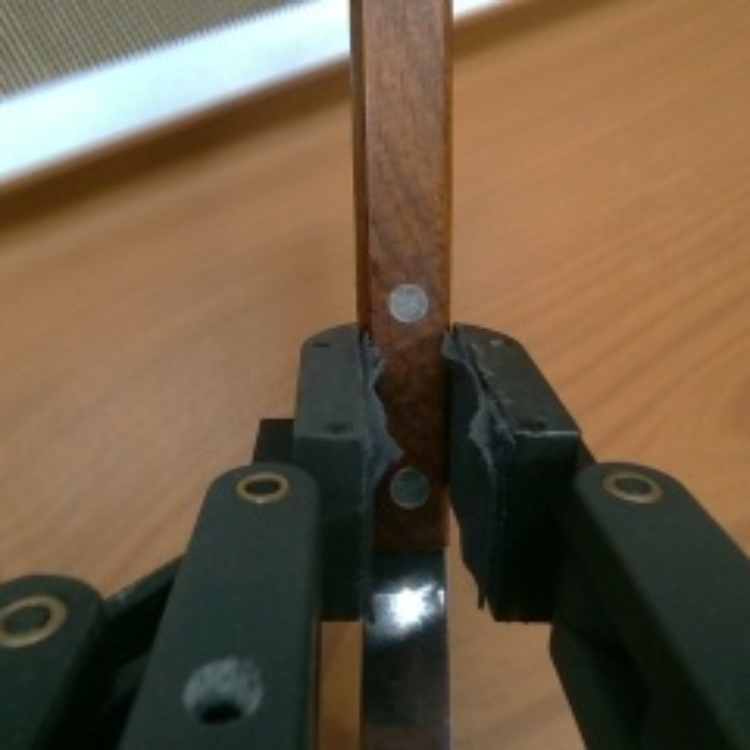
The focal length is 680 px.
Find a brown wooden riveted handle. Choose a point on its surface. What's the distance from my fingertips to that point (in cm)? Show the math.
Where the fingertips would meet: pixel (397, 387), depth ≈ 11.2 cm
Brown wooden riveted handle: pixel (385, 260), depth ≈ 9.5 cm
Forward = object depth − fingertip depth = 9.5 − 11.2 = -1.7 cm
Right of the fingertips ≈ -0.3 cm
Down from the fingertips ≈ -1.8 cm
Straight-line distance = √(forward² + right² + down²) = √((-1.7)² + (-0.3)² + (-1.8)²) = 2.5 cm
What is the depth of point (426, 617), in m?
0.094
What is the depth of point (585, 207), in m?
0.177
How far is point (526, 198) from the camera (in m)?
0.174
